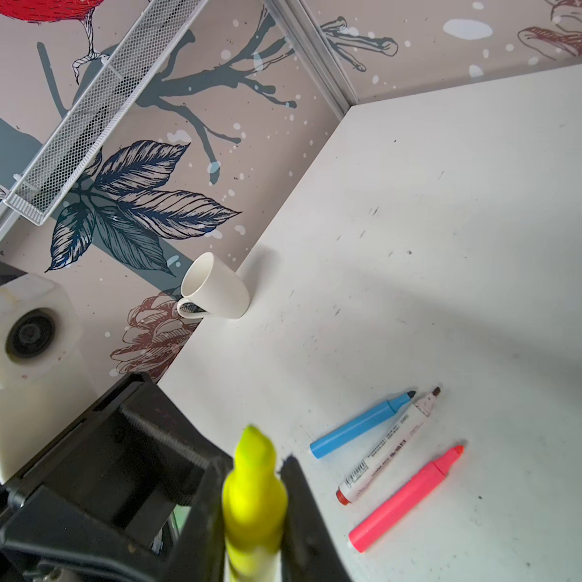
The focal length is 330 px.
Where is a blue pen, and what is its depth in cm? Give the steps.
Position in the image: (361, 422)
Opposite edges: (312, 453), (415, 392)
Size in the image = √((415 − 312)² + (453 − 392)²) = 120 px
Physical size ≈ 11.8 cm
Depth = focal length × physical size / size in the image = 330 × 11.8 / 120 = 32.5 cm
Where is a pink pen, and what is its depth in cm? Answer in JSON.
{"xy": [407, 499], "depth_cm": 26.6}
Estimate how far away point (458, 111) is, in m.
0.45
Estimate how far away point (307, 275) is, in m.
0.51
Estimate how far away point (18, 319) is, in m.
0.12
